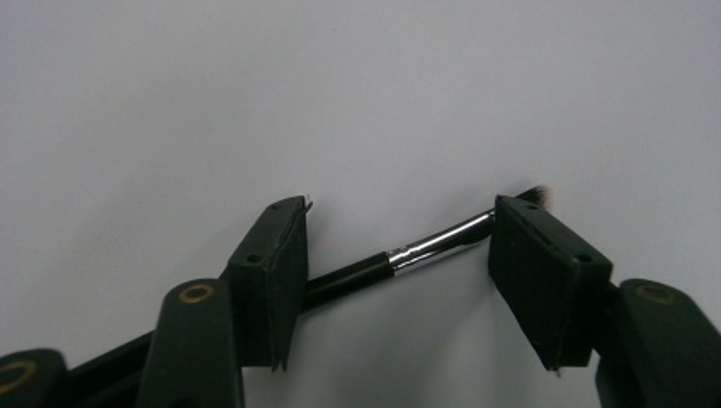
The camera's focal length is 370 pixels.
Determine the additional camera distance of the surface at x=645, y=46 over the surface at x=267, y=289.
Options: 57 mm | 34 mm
57 mm

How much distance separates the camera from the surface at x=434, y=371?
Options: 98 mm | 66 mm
98 mm

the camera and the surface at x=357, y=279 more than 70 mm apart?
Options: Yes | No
Yes

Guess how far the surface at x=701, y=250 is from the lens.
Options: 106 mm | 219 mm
106 mm

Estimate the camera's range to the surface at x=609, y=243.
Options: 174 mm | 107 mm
107 mm

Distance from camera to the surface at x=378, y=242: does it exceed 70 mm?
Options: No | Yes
Yes

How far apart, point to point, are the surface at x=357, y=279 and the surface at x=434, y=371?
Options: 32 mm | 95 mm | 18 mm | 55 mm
32 mm

